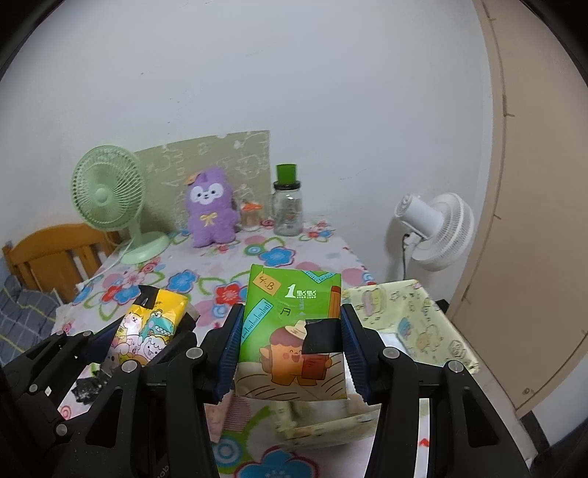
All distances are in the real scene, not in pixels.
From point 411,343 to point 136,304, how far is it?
0.305 meters

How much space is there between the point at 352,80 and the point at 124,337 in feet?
2.601

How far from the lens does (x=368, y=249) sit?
0.862m

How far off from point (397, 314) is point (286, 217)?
0.382 m

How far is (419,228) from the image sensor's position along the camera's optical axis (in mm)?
654

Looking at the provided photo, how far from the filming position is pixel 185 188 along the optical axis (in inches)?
24.60

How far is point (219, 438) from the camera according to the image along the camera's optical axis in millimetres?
177

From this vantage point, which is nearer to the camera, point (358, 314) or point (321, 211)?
point (358, 314)

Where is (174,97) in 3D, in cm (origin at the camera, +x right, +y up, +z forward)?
(-34.3, 45.0, 47.8)

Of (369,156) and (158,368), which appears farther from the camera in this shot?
(369,156)

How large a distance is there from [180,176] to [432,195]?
0.941 m

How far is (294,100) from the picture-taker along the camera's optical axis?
1.829 ft

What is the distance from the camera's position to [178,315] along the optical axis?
0.125m

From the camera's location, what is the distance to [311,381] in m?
0.091

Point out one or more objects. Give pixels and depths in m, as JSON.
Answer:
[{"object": "white fan", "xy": [437, 232], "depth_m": 0.630}, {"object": "yellow tissue pack", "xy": [151, 324], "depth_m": 0.117}, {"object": "green tissue pack", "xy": [294, 324], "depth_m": 0.105}, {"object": "fabric box", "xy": [415, 316], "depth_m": 0.252}]

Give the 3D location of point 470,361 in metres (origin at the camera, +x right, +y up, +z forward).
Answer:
(0.174, -0.108, 0.151)

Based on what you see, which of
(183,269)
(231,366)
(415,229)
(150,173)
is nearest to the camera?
(231,366)

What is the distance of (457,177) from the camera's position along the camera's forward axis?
30.20 inches
